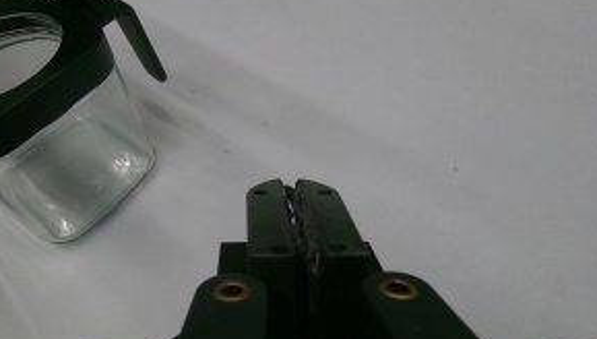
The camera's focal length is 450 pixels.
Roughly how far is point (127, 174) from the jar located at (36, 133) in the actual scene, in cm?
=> 6.9
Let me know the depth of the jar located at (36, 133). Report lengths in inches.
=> 6.2
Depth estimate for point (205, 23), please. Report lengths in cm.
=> 30.0
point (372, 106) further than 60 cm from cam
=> No.
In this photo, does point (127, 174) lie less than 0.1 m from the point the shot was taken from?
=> No.
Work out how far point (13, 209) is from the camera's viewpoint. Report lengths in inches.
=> 8.4
